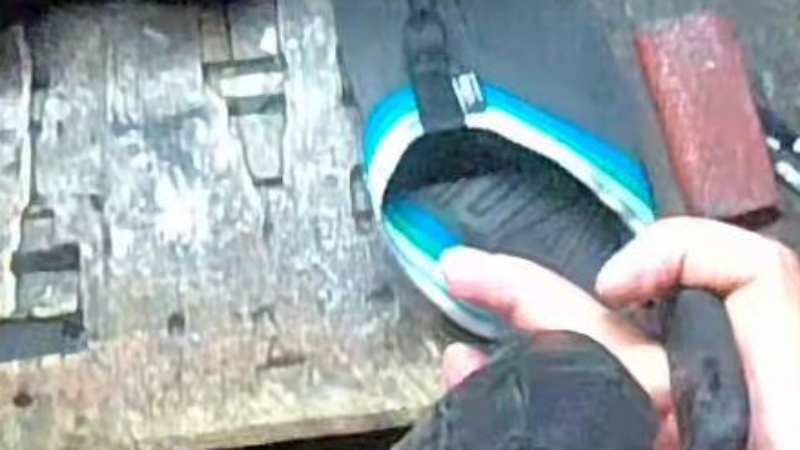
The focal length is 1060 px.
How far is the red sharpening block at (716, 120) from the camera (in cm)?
45.7
